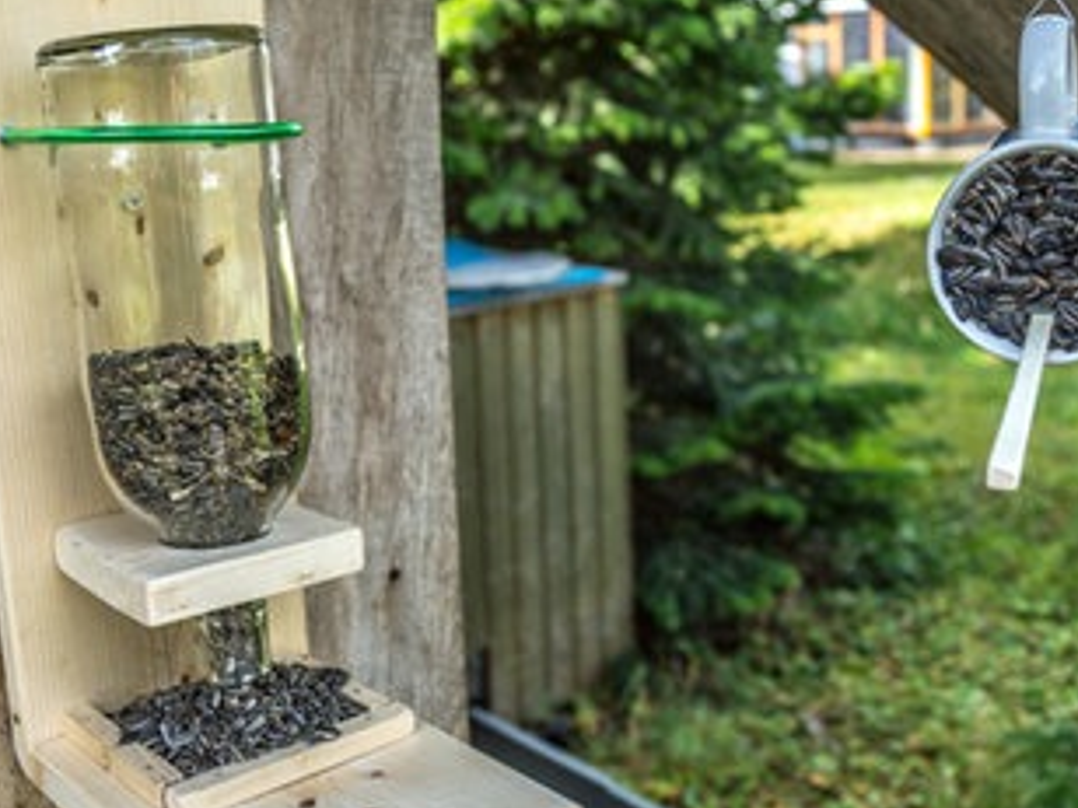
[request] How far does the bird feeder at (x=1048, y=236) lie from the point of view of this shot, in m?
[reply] 0.797 m.
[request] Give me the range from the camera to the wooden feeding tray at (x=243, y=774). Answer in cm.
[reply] 76.2 cm.
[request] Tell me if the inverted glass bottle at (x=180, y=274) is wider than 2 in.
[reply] Yes.
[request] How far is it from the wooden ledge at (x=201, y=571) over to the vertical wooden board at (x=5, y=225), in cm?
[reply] 15.5 cm.
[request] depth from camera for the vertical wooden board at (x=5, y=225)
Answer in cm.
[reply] 78.5 cm.
